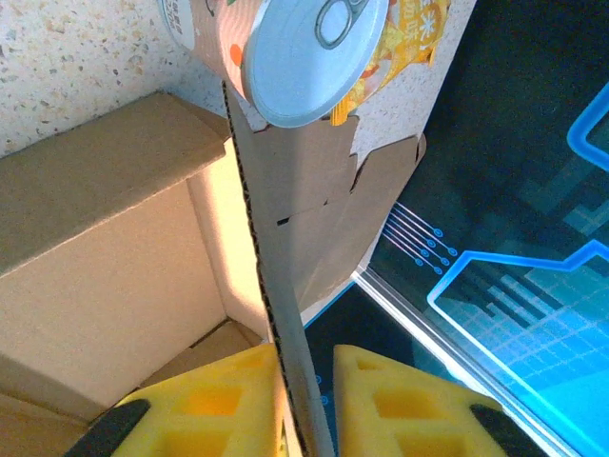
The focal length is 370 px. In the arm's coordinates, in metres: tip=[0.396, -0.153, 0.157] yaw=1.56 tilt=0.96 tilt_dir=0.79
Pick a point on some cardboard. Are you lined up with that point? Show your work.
Cardboard: at (285, 190)
Spot straight below the gripper: (43, 87)
Offset right in the picture ≈ 0.106 m
Offset up in the picture ≈ -0.174 m
Picture right, in the arm's axes = (cos(yaw), sin(yaw)) = (cos(1.56), sin(1.56)) = (0.011, 1.000)
Picture up, in the arm's axes = (-sin(yaw), cos(yaw)) = (-1.000, 0.011)
Move = offset right · picture right + offset up · picture up = 0.106 · (0.011, 1.000) + (-0.174) · (-1.000, 0.011) = (0.175, 0.104) m
Goal = tip + move = (0.396, -0.153) + (0.175, 0.104) = (0.571, -0.049) m
Distance to move = √(0.175² + 0.104²) = 0.204 m
Lined up (within 0.02 m)? 0.204 ≥ 0.02, so no
